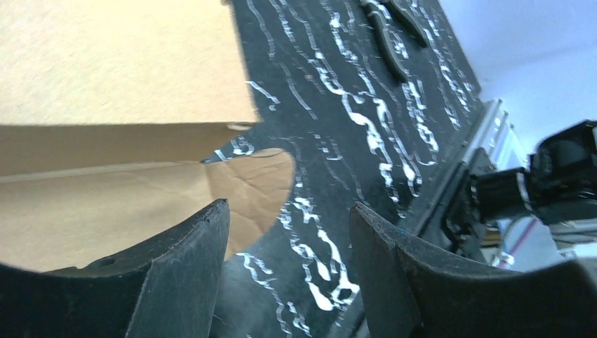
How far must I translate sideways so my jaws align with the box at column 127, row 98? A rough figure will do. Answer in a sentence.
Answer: Seen from the wrist camera, the box at column 127, row 98 is offset from the fingertips by 0.06 meters to the left.
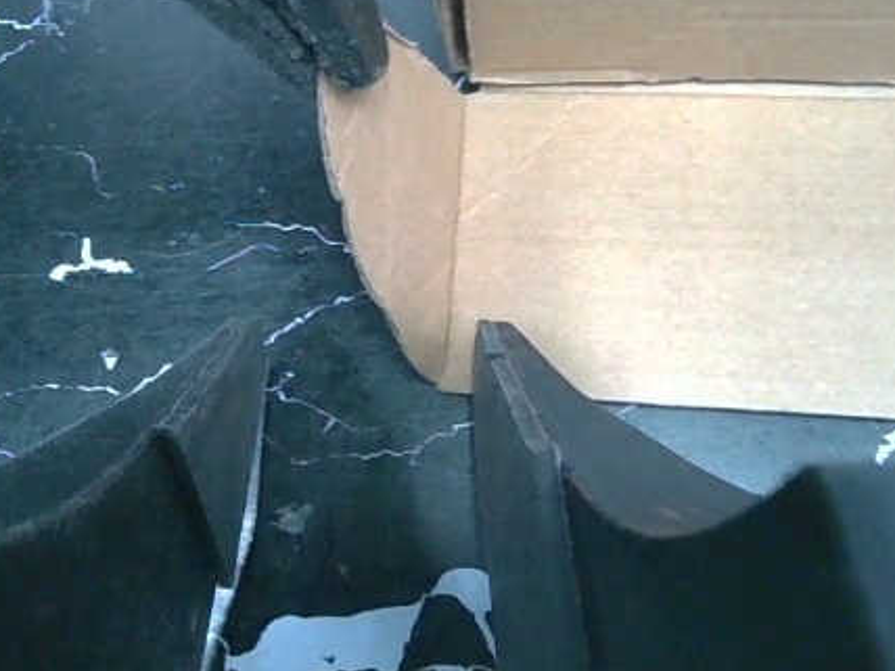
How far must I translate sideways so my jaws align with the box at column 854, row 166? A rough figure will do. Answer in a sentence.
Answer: Seen from the wrist camera, the box at column 854, row 166 is offset from the fingertips by 0.09 meters to the right.
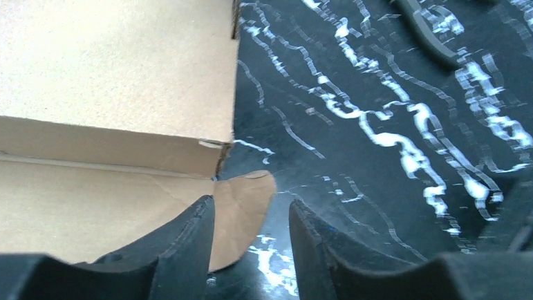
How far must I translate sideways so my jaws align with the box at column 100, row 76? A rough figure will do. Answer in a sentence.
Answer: Seen from the wrist camera, the box at column 100, row 76 is offset from the fingertips by 0.07 meters to the left.
